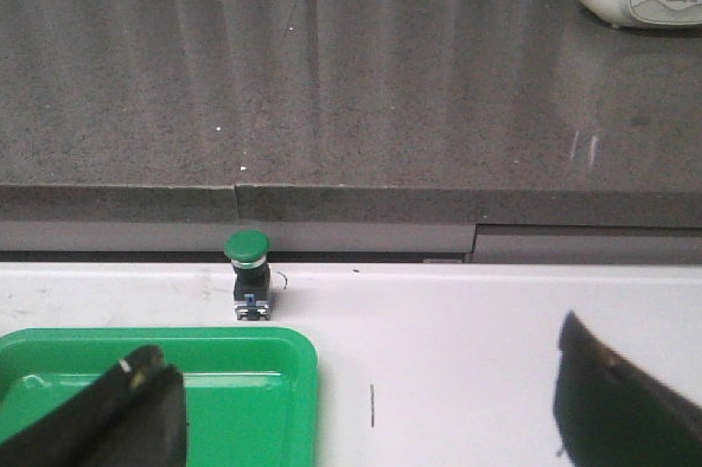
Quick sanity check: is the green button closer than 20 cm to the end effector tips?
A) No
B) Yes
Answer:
A
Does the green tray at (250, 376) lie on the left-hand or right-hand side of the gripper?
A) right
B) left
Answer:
B
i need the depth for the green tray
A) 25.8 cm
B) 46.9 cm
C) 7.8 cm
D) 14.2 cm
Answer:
B
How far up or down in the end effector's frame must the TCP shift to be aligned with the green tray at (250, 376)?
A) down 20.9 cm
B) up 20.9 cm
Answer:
A
